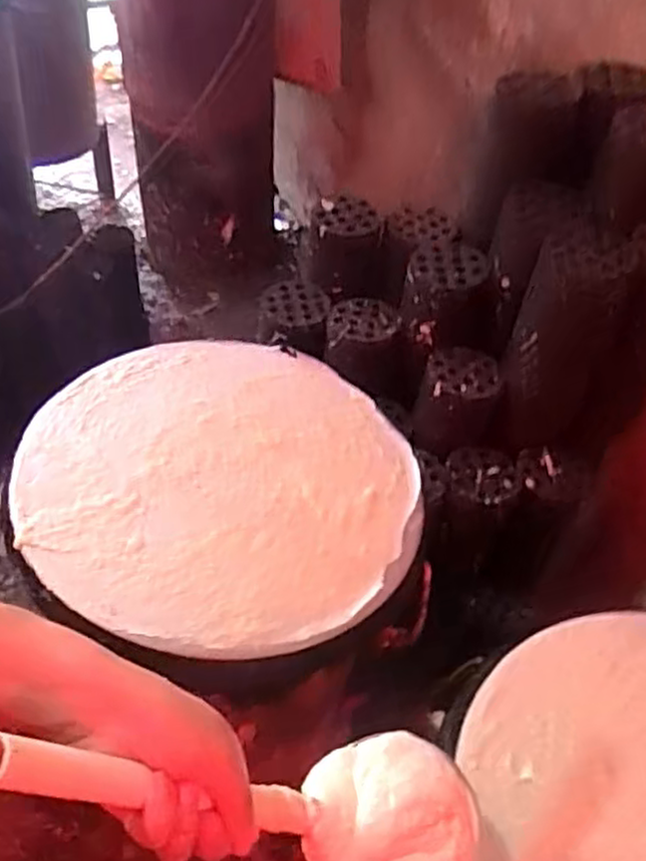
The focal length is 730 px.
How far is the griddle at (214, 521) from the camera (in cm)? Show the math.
Endpoints: (8, 501), (423, 501)
Actual size ~ 38.7 cm
Size in the image = 423 - 8 = 415 px
Depth = focal length * actual size / size in the image = 730 * 38.7 / 415 = 68.1 cm
